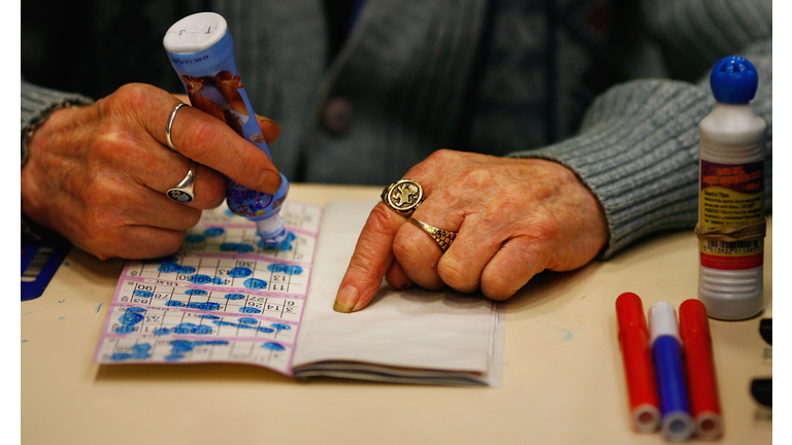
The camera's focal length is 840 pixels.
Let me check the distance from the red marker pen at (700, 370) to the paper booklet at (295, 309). approximately 22.6 centimeters
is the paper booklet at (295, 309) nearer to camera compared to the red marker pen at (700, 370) no
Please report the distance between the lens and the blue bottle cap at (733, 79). approximately 42.6 centimeters
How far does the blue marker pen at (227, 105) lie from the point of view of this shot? approximately 49.2 centimeters
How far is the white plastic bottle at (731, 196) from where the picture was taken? approximately 44.3 centimeters
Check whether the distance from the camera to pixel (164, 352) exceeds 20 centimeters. yes
